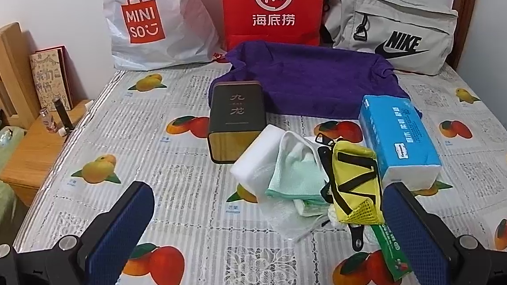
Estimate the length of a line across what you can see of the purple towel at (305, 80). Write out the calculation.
Physical size ~ 34.9 cm
Edges: (226, 73), (403, 89)
Apparent size = sqrt((403 - 226)**2 + (89 - 73)**2) = 178 px
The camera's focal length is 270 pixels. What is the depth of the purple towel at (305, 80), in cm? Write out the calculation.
Distance from the camera = focal length * physical size / apparent size = 270 * 34.9 / 178 = 52.9 cm
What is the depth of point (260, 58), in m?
0.62
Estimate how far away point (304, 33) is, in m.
0.63
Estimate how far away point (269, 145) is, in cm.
32.6
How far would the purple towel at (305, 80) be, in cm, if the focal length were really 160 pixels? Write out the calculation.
Distance from the camera = focal length * physical size / apparent size = 160 * 34.9 / 178 = 31.4 cm
